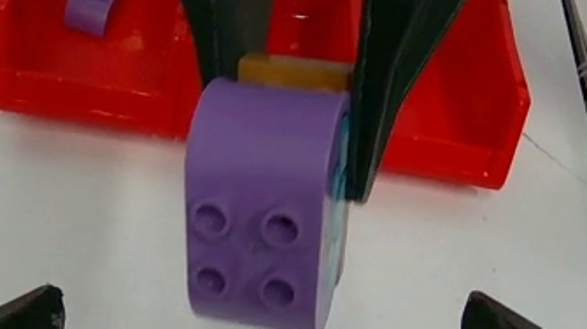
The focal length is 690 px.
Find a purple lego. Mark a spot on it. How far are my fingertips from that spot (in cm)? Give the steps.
Where the fingertips would meet: pixel (259, 303), depth ≈ 14.9 cm
Purple lego: pixel (267, 146), depth ≈ 14.6 cm
Forward = object depth − fingertip depth = 14.6 − 14.9 = -0.3 cm
Right of the fingertips ≈ 0.2 cm
Down from the fingertips ≈ -3.4 cm
Total distance = √(forward² + right² + down²) = √((-0.3)² + 0.2² + (-3.4)²) = 3.4 cm
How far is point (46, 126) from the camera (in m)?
0.473
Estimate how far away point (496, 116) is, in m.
0.506
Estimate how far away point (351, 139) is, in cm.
17.6
